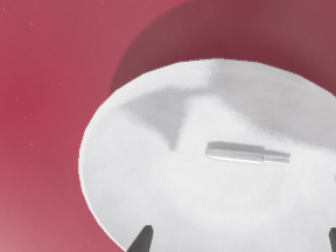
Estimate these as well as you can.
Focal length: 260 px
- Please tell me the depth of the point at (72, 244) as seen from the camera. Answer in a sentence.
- The distance from the camera to the point at (72, 244) is 29.6 centimeters.
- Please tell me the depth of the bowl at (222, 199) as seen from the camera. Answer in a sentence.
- The distance from the camera to the bowl at (222, 199) is 18.2 centimeters.
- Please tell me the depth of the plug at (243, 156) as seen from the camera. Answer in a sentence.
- The distance from the camera to the plug at (243, 156) is 15.0 centimeters.
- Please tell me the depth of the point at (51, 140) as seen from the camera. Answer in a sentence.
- The distance from the camera to the point at (51, 140) is 21.0 centimeters.
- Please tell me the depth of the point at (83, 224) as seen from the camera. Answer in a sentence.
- The distance from the camera to the point at (83, 224) is 26.1 centimeters.
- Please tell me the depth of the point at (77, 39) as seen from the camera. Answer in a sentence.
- The distance from the camera to the point at (77, 39) is 15.9 centimeters.
